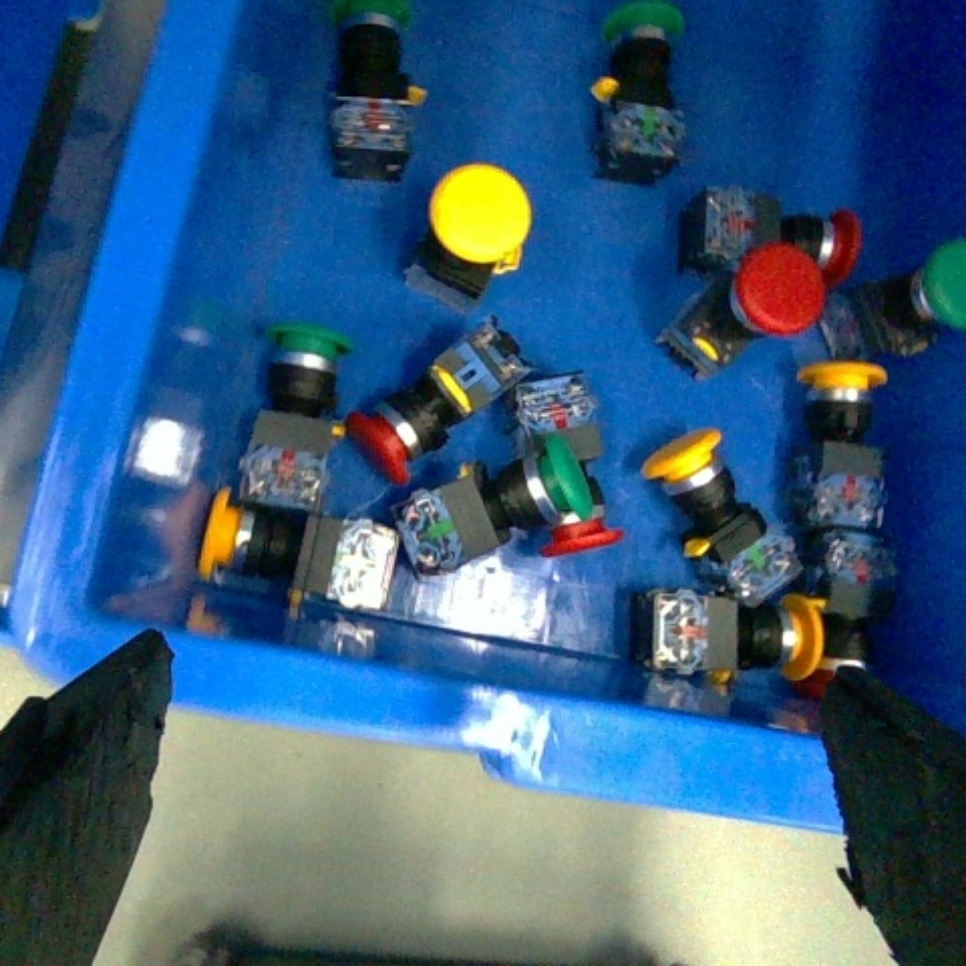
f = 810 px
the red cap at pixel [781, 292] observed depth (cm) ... 31.7
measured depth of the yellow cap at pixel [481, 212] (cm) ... 31.0
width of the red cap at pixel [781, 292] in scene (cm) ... 3.9
